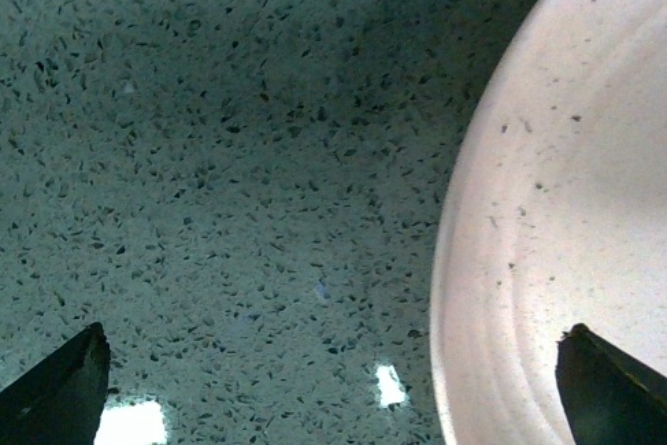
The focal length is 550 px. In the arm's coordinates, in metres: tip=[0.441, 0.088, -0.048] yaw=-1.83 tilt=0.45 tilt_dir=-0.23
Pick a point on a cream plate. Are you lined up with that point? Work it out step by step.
Cream plate: at (581, 215)
Where the gripper would land: (315, 299)
Gap right in the image: about 0.068 m
Gap up in the image: about 0.024 m
Image right, in the arm's axes = (cos(yaw), sin(yaw)) = (cos(-1.83), sin(-1.83)) = (-0.256, -0.967)
Image up, in the arm's axes = (-sin(yaw), cos(yaw)) = (0.967, -0.256)
Move = gap right * image right + gap up * image up = 0.068 * (-0.256, -0.967) + 0.024 * (0.967, -0.256) = (0.006, -0.072) m
Target = tip + move = (0.441, 0.088) + (0.006, -0.072) = (0.447, 0.016) m
Distance to move = sqrt(0.006^2 + (-0.072)^2) = 0.072 m
Lined up (within 0.02 m)? 0.072 >= 0.02, so no
